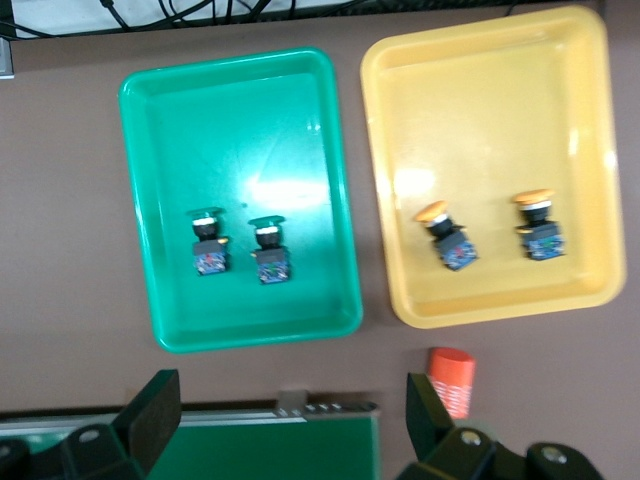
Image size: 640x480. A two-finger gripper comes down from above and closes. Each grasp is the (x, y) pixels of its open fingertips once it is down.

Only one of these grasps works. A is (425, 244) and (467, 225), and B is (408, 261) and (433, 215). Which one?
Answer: A

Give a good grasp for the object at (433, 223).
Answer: [[424, 248], [467, 222]]

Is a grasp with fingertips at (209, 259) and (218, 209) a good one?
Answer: No

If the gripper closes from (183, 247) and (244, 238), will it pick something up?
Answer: Yes

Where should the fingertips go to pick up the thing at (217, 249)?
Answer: [[190, 244], [237, 241]]

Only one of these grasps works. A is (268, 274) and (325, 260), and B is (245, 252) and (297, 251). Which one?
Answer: B

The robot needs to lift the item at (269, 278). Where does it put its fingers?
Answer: [[246, 255], [296, 247]]

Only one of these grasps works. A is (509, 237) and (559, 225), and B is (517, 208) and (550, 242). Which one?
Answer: A

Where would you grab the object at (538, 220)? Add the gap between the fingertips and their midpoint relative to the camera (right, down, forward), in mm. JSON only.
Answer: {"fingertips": [[502, 201], [565, 235]], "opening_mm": 86, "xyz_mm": [251, -27, 456]}

